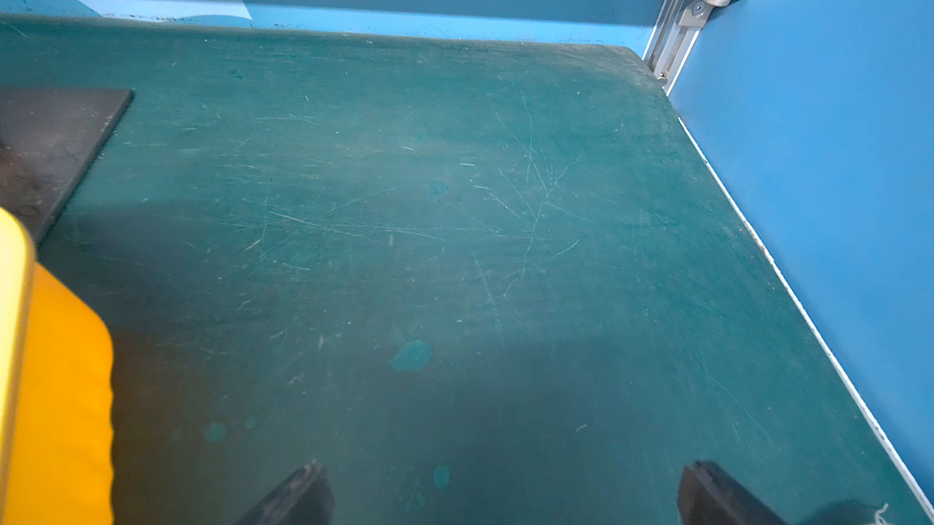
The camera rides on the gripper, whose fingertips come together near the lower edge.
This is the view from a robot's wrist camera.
the dark base plate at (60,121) approach depth from the gripper tips	19.4 cm
the dark base plate left-right offset from the jaws	left: 28.8 cm
up/down move to align with the dark base plate (tool frame)	up: 6.2 cm
